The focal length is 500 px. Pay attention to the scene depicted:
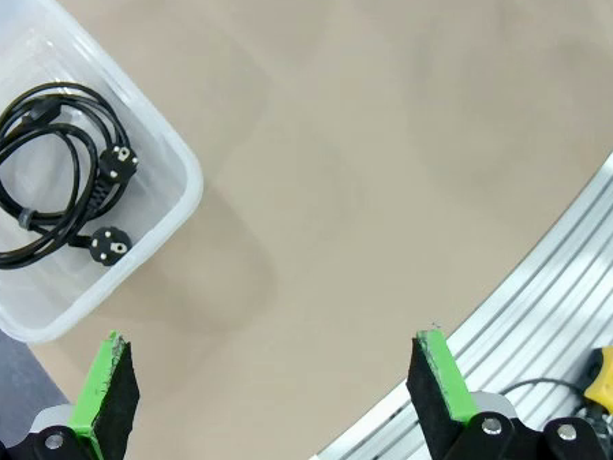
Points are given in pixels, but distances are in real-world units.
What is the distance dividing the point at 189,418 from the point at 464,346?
0.38 meters

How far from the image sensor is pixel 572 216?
673 millimetres

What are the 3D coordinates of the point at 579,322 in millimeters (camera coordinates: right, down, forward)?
(408, 139, 654)

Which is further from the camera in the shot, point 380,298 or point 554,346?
point 554,346

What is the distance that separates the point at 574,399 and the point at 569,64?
1.541 feet

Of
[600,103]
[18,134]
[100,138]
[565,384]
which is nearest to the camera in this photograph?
[18,134]

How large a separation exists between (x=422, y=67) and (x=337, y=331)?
0.29 m

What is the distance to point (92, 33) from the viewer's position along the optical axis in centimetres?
48.7

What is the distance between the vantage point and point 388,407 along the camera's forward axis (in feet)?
2.03

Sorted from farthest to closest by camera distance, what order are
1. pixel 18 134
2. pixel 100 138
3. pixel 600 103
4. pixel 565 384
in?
pixel 565 384 > pixel 600 103 > pixel 100 138 > pixel 18 134

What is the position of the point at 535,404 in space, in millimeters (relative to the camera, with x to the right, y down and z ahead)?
(334, 252, 635)

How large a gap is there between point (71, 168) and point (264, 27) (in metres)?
0.25

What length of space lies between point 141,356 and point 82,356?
62 millimetres

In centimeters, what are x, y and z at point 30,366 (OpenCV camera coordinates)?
(-79.5, 40.4, 124.8)

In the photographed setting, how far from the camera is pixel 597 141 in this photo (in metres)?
0.53

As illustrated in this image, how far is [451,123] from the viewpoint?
51.0 cm

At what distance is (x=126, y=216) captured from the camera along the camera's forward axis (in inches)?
18.36

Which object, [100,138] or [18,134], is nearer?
[18,134]

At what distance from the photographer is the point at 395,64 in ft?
1.68

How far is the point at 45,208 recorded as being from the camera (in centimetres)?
45.6

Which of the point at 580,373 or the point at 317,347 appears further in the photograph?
the point at 580,373

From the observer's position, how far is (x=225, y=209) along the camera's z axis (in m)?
0.48

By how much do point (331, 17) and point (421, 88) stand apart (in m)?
0.13
